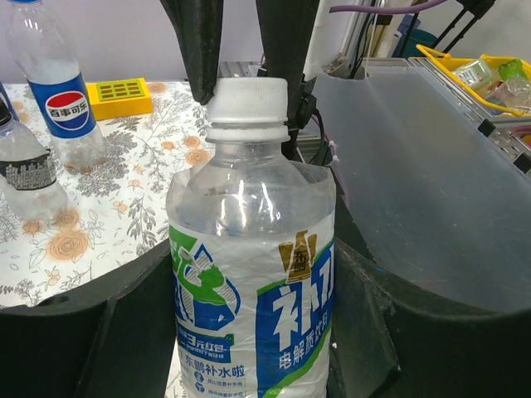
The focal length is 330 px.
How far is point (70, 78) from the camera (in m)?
0.37
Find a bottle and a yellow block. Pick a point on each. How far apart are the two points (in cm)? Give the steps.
Bottle: at (251, 211), depth: about 10.2 cm
Yellow block: at (119, 99), depth: about 53.8 cm
Gap in the image plane: about 28.9 cm
Depth gap = 53.8 - 10.2 = 43.6 cm
Total distance = sqrt(gap in the image plane^2 + depth gap^2) = sqrt(28.9^2 + 43.6^2) = 52.3 cm
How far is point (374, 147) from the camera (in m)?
0.60
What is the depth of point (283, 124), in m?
0.12
